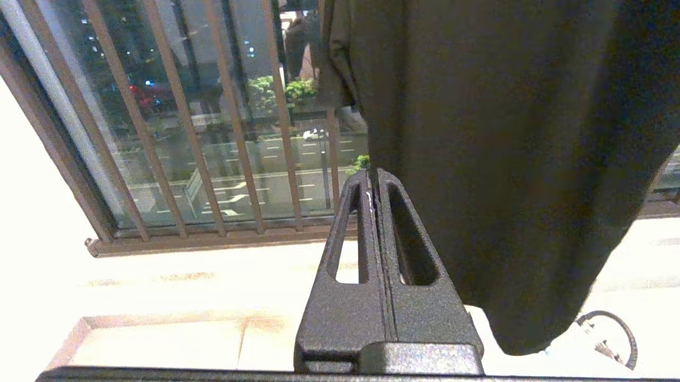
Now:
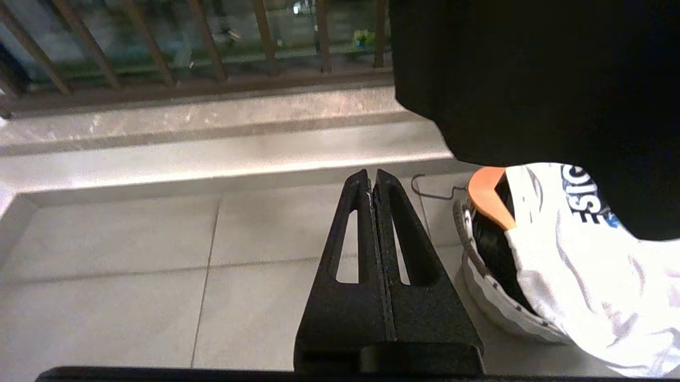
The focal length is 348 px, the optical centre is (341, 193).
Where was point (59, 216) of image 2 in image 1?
[109, 336]
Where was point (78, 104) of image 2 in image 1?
[151, 248]
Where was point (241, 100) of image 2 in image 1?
[273, 246]
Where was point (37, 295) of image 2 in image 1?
out of view
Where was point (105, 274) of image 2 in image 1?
out of view
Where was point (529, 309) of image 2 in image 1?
out of view
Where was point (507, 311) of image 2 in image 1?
out of view
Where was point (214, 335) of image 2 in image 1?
out of view
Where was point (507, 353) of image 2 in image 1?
out of view
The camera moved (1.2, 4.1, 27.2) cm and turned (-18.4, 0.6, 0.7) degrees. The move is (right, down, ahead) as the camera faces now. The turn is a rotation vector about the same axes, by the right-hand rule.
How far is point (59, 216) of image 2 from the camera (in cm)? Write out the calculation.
Same point in image 1: (109, 336)
Lens distortion: small
With the camera's turn undone = (109, 336) rotated by (18.4, -0.6, -0.7) degrees = (122, 220)
Parallax in x = 122 − 59 = 63 px
Pixels from centre = 122 − 341 = -219 px
Depth = (focal length × move right − pixels from centre × move ahead) / parallax = (348 × 1.2 − (-219) × 27.2) / 63 = (417.6 − (-5956.8)) / 63 = 6374.4 / 63 = 101.2 cm
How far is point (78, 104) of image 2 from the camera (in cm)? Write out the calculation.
Same point in image 1: (151, 248)
Lens distortion: small
With the camera's turn undone = (151, 248) rotated by (18.4, -0.6, -0.7) degrees = (146, 138)
Parallax in x = 146 − 78 = 68 px
Pixels from centre = 146 − 341 = -195 px
Depth = (focal length × move right − pixels from centre × move ahead) / parallax = (348 × 1.2 − (-195) × 27.2) / 68 = (417.6 − (-5304)) / 68 = 5721.6 / 68 = 84.1 cm
